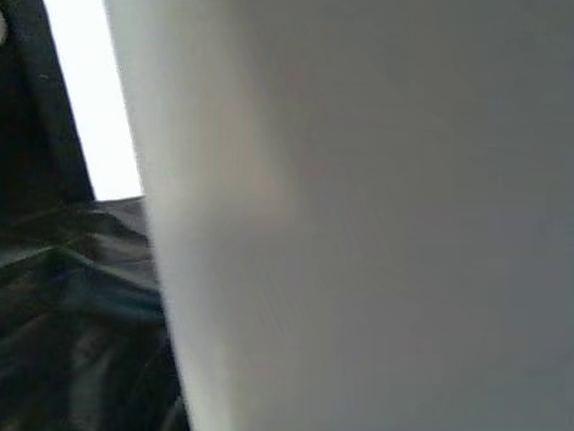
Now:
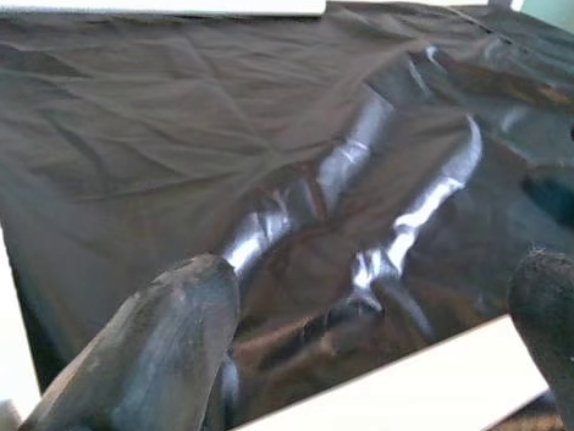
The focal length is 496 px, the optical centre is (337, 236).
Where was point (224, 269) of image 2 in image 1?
on the gripper
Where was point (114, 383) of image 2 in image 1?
on the gripper
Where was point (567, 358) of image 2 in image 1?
on the gripper
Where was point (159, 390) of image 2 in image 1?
on the gripper
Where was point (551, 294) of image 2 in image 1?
on the gripper
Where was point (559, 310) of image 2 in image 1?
on the gripper
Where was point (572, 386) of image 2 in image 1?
on the gripper
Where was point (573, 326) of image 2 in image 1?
on the gripper
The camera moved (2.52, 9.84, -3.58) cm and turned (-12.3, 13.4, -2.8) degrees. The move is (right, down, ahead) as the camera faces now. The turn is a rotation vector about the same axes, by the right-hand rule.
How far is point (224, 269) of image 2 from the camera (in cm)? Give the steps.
Same point in image 1: it moves with the camera, so can't triangulate
Depth by eye ≈ 9.6 cm
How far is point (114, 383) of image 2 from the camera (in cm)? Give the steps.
Same point in image 1: it moves with the camera, so can't triangulate
Depth by eye ≈ 6.0 cm
